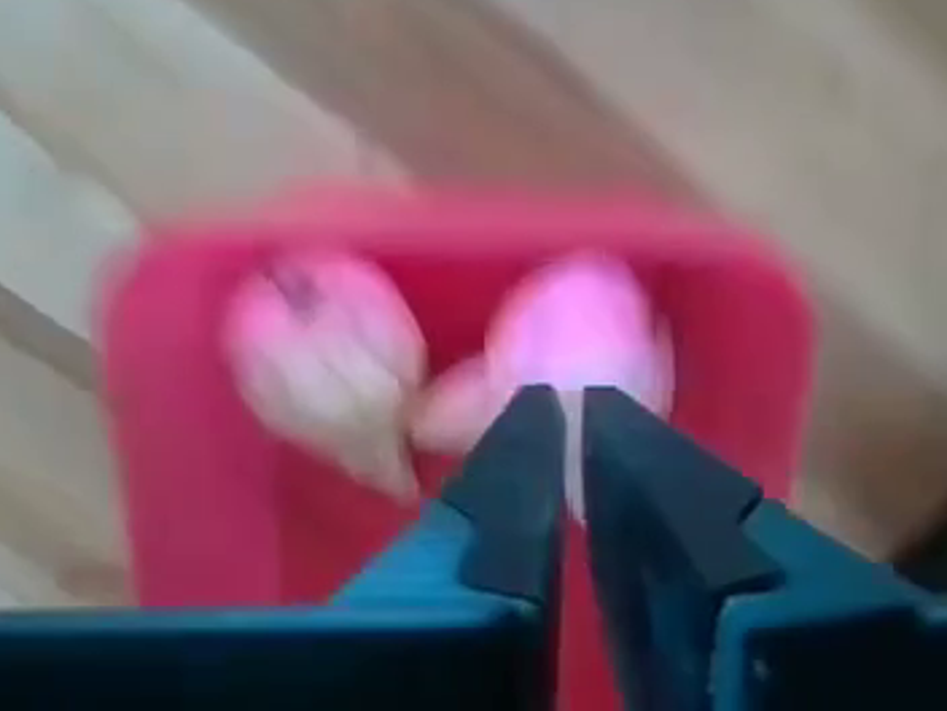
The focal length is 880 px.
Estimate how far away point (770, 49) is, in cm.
20.2
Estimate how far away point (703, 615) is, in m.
0.06
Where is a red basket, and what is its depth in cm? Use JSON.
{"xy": [259, 529], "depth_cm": 23.5}
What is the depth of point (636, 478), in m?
0.08
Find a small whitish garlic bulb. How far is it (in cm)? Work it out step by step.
Location: (318, 329)
Edges: (317, 453), (330, 251)
Span in the image = √((330 - 317)² + (453 - 251)²) = 202 px
True span ≈ 4.9 cm
Distance from the camera = focal length · true span / span in the image = 880 · 4.9 / 202 = 21.3 cm
